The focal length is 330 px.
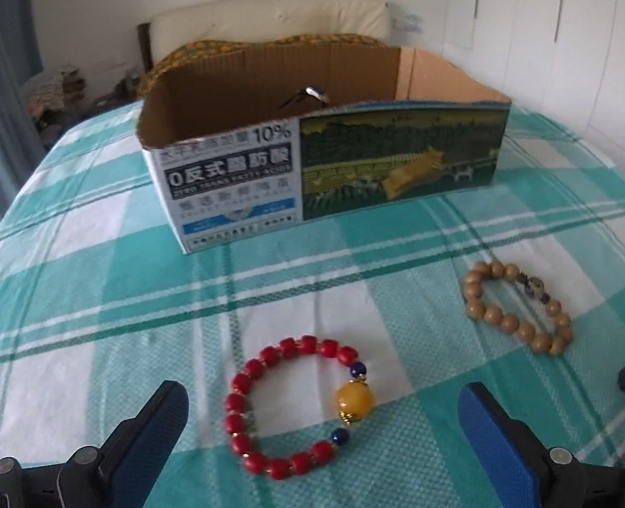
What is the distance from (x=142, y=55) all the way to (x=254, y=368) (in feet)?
7.872

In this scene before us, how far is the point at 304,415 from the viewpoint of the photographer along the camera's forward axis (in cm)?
13.7

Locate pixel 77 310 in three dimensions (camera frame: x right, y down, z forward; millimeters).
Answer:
(-159, 33, 183)

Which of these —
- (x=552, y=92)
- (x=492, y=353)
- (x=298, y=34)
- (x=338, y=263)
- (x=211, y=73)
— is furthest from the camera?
(x=298, y=34)

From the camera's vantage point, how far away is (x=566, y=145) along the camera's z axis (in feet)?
1.244

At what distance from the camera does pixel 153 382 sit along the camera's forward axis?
14.8 centimetres

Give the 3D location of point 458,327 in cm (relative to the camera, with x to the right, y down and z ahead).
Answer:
(8.0, 3.9, 16.8)

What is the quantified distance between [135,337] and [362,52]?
0.370 m

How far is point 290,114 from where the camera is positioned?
370mm

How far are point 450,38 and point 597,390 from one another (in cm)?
304.8

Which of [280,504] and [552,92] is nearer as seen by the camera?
[280,504]

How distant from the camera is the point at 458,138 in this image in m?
0.226

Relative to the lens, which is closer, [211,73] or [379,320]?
[379,320]

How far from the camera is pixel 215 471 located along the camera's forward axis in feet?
0.382

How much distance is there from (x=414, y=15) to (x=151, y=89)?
9.179 ft

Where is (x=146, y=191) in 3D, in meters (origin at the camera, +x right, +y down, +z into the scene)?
(-0.155, -0.061, 0.284)

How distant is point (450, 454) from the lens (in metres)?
0.118

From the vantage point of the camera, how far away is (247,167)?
192mm

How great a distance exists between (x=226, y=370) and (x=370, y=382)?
0.071 meters

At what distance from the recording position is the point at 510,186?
27.9cm

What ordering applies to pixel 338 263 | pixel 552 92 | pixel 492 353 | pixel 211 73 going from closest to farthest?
pixel 492 353
pixel 338 263
pixel 211 73
pixel 552 92

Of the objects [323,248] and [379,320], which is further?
[323,248]

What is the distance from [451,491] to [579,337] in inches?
5.15
